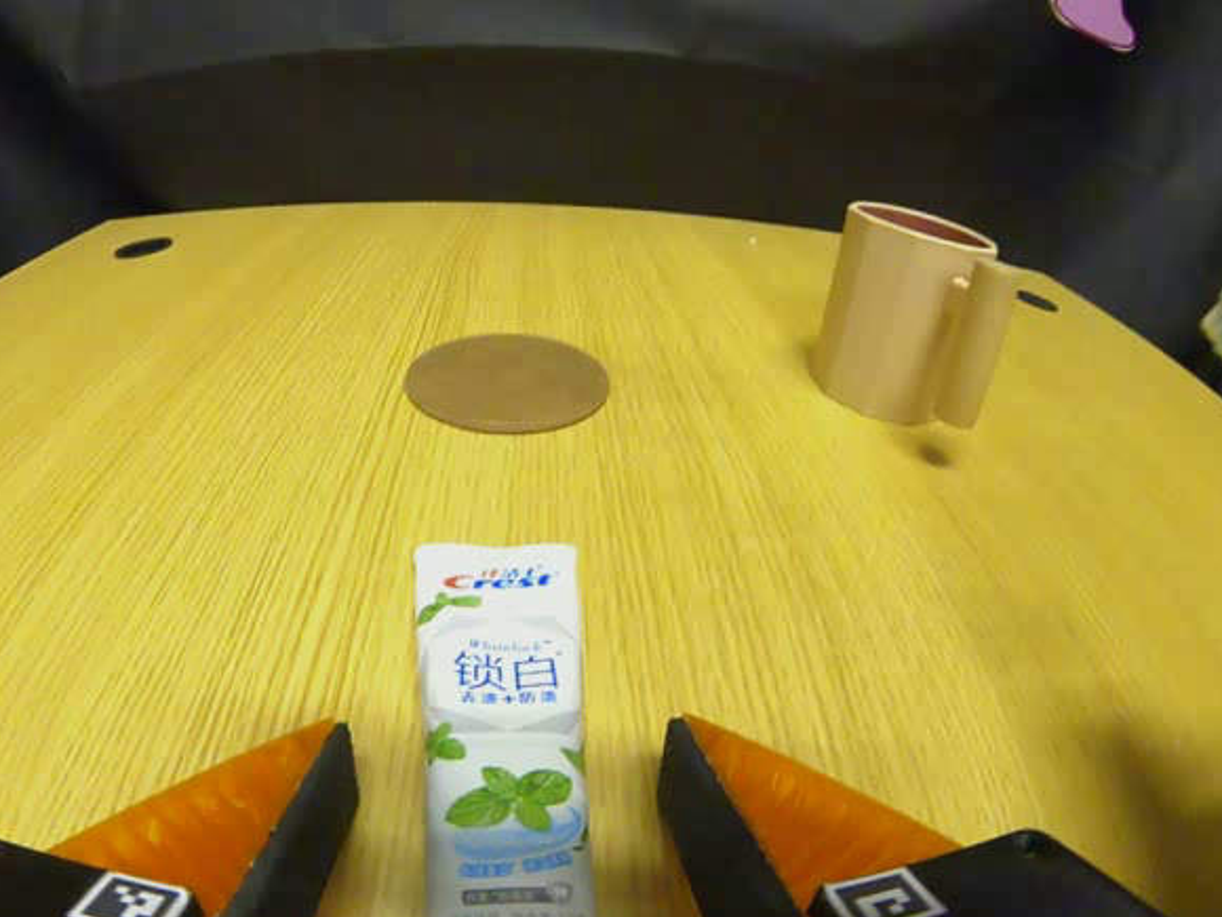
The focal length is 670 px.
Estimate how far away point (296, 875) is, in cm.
9.3
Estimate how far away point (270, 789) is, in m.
0.11
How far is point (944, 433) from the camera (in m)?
0.28
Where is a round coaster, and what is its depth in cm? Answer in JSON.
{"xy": [498, 382], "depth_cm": 29.9}
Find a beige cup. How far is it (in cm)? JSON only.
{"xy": [919, 277], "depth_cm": 23.5}
